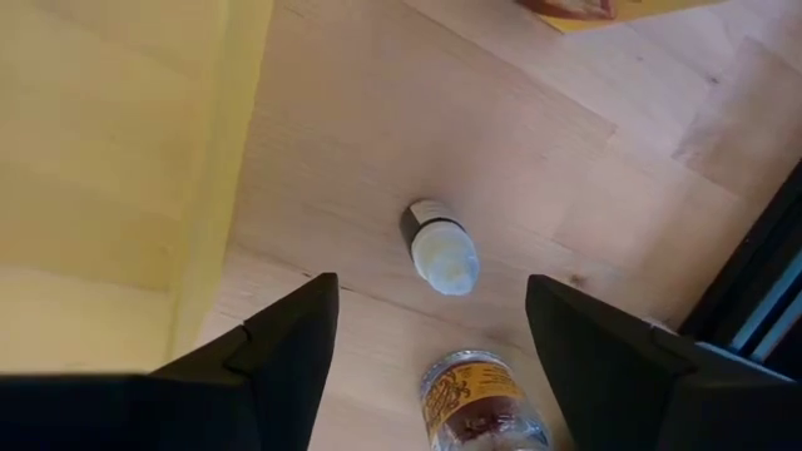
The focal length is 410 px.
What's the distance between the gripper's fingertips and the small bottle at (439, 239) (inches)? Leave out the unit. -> 0.6
